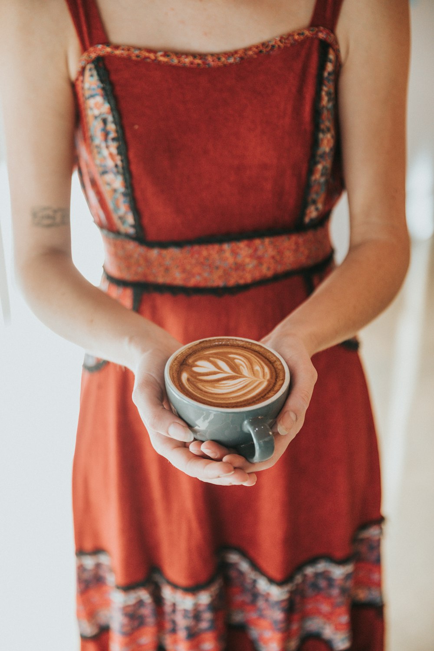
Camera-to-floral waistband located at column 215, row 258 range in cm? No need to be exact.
80 centimeters
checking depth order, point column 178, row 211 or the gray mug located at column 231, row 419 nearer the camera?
the gray mug located at column 231, row 419
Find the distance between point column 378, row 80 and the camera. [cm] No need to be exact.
77 centimeters
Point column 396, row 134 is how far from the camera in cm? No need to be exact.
79 centimeters
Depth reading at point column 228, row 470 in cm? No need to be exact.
63 centimeters
